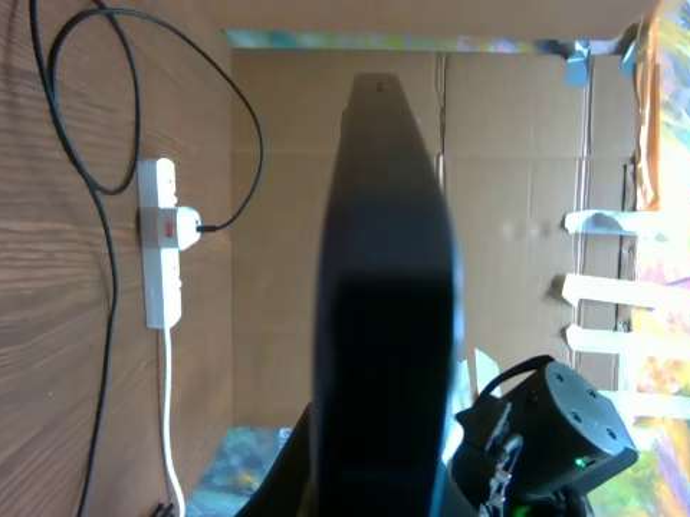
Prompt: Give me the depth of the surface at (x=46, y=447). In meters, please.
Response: 0.377 meters

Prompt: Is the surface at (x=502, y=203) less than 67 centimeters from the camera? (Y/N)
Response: N

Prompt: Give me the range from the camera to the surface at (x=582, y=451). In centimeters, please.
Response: 24.8 centimeters

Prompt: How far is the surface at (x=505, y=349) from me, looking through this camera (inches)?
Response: 40.0 inches

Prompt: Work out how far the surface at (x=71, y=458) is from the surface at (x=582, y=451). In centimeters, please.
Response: 41.2 centimeters

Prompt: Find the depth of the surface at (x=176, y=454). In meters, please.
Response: 0.670 meters

